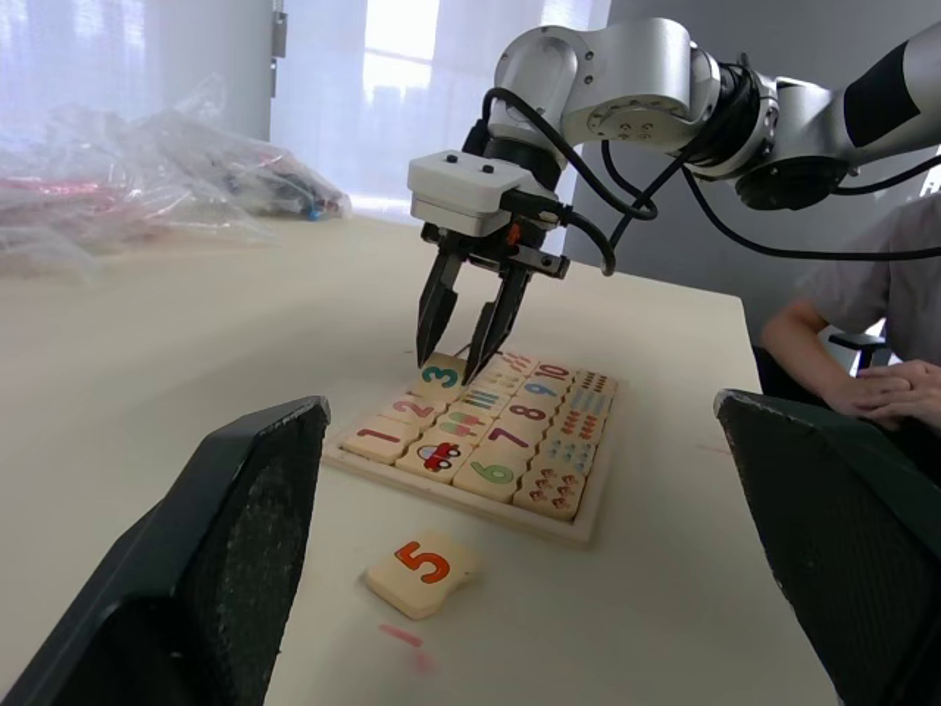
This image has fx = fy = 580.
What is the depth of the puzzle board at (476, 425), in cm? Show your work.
Physical size ≈ 12.4 cm
Edges: (389, 398), (610, 466)
Size in pixels = sqrt((610 - 389)^2 + (466 - 398)^2) = 231 px
Distance from the camera = focal length * physical size / size in pixels = 580 * 12.4 / 231 = 31.1 cm
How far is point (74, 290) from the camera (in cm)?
41.5
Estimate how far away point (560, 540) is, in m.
0.24
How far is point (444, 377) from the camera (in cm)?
36.3
